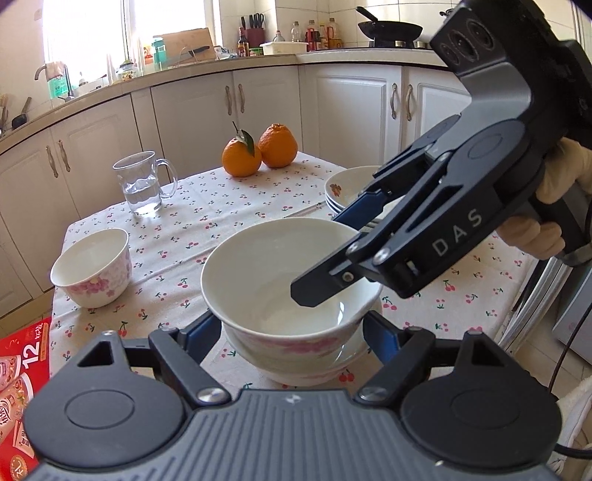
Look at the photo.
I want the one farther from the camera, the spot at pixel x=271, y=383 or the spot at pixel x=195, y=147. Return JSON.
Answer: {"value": "spot at pixel x=195, y=147"}
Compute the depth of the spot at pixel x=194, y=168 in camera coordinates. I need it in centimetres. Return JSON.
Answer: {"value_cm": 118.3}
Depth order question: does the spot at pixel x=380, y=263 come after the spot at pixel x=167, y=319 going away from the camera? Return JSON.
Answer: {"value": false}
